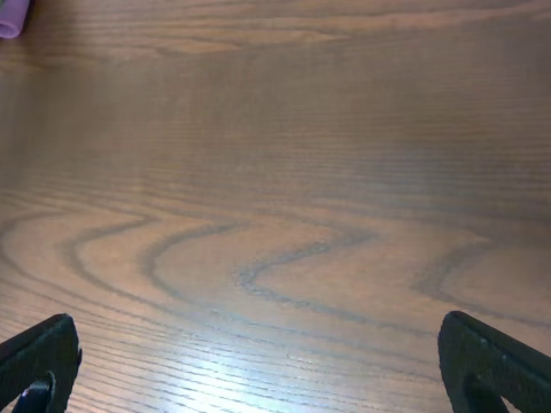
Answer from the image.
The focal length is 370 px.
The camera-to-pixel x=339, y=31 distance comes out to 13.4 inches.
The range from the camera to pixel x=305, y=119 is 12.9 inches.
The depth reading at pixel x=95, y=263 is 13.7 inches.
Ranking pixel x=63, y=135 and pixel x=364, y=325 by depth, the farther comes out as pixel x=63, y=135.
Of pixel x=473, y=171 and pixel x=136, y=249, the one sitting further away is pixel x=136, y=249.
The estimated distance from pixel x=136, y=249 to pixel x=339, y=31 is 10.8 inches.
